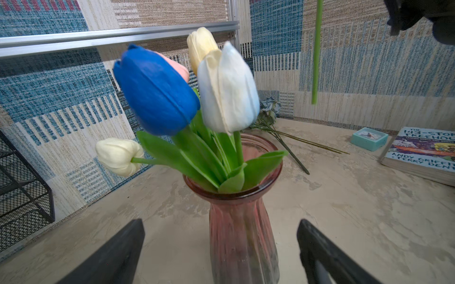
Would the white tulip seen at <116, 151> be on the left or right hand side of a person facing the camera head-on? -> right
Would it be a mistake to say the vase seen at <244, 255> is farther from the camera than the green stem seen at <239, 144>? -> no
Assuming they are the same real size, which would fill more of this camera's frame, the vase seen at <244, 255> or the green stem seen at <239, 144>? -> the green stem
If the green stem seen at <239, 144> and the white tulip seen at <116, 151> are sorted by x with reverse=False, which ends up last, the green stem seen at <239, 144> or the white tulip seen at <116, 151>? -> the green stem
